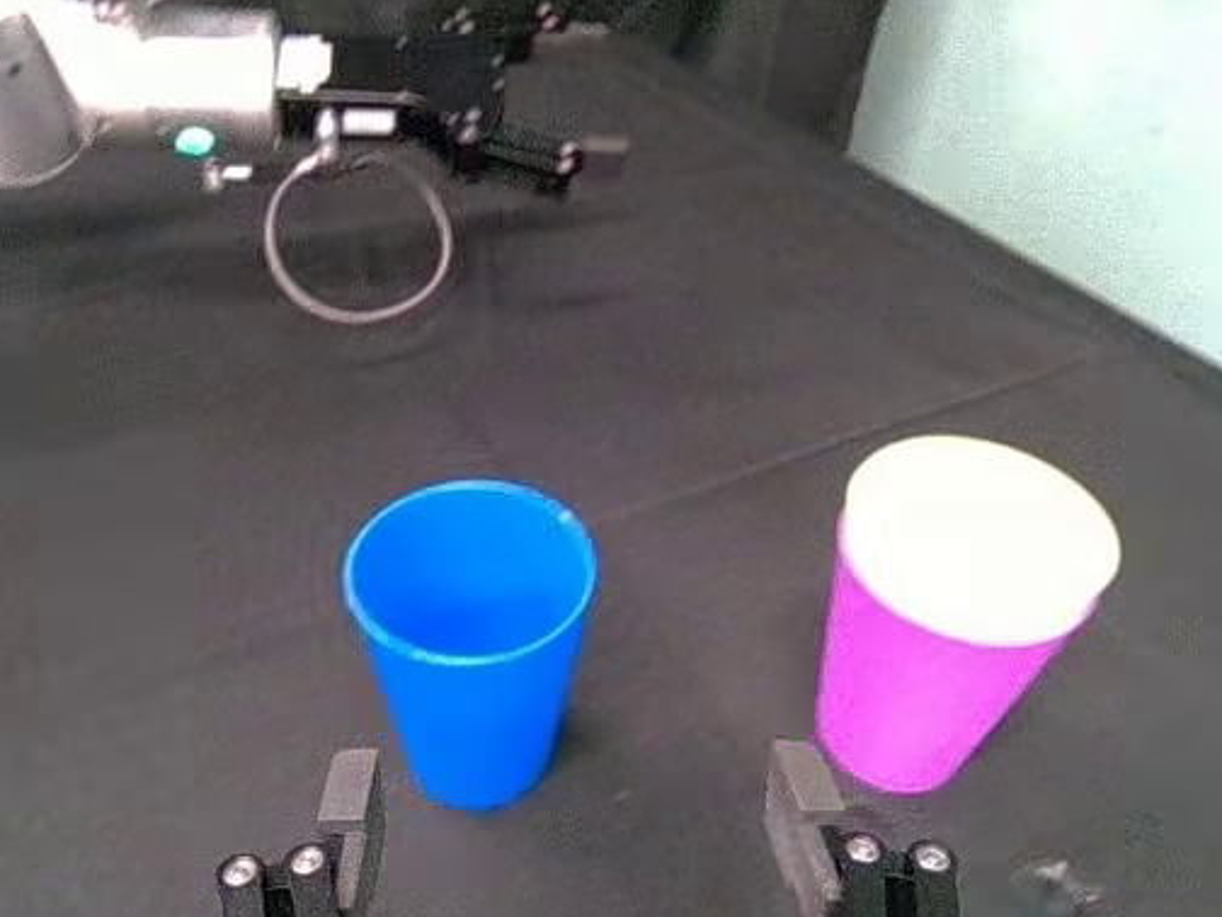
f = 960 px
Q1. How long is the blue cup at <466, 636> physically? Tell me briefly.
A1. I'd put the blue cup at <466, 636> at 89 millimetres.

Q2. Can you estimate how wide the blue cup at <466, 636> actually is? Tell me briefly.
A2. I'd put it at 58 millimetres.

Q3. Calculate the distance from the purple cup at <939, 675> to the blue cup at <466, 636>. Tell me briefly.
A3. Looks like 135 millimetres.

Q4. Give the depth of the blue cup at <466, 636> relative to the camera. Tell me briefly.
A4. Roughly 296 millimetres.

